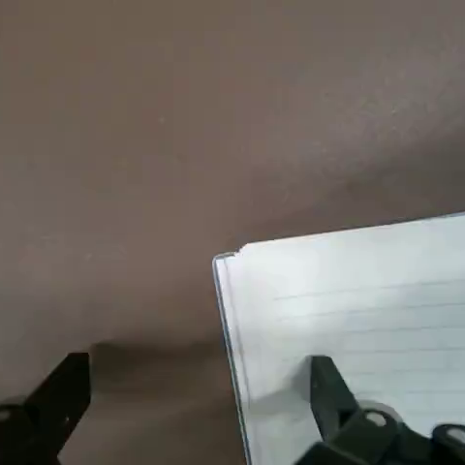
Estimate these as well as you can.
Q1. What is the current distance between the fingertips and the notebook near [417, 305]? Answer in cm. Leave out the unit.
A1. 8.6

